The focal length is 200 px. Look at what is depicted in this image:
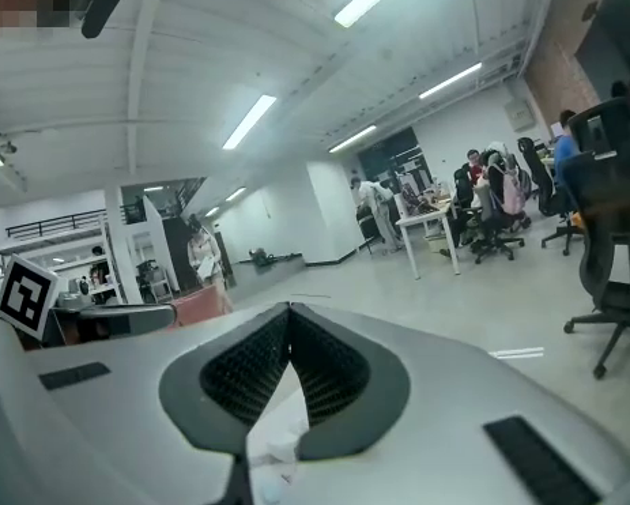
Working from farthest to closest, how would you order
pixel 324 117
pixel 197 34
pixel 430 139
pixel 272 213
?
pixel 272 213, pixel 430 139, pixel 324 117, pixel 197 34

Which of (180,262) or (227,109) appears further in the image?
(180,262)

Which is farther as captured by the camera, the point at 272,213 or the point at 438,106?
the point at 272,213

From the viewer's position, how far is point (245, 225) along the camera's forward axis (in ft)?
18.06

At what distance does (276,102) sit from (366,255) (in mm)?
3455

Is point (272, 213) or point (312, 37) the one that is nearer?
point (312, 37)

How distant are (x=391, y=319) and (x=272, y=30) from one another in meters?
2.94

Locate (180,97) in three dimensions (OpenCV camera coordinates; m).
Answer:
(-1.506, -1.689, 1.589)

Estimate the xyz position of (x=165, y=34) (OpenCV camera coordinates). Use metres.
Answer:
(-1.178, -1.683, 0.798)

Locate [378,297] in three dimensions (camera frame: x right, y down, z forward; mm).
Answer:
(755, 543, 2464)

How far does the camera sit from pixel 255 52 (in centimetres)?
138.7

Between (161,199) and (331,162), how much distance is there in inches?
191.48

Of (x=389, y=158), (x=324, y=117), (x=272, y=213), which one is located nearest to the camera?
(x=324, y=117)

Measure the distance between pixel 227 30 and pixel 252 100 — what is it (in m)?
1.15

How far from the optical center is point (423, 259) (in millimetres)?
3069

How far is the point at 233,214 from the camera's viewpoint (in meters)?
5.47

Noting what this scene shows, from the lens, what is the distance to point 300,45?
1472 mm

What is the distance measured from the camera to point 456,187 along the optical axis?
323.1cm

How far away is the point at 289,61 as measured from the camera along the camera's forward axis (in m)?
1.68

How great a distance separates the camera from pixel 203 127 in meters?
2.33

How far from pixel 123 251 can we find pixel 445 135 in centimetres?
663.2

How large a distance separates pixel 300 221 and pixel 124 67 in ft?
14.12

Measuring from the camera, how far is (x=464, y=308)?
1.61 m
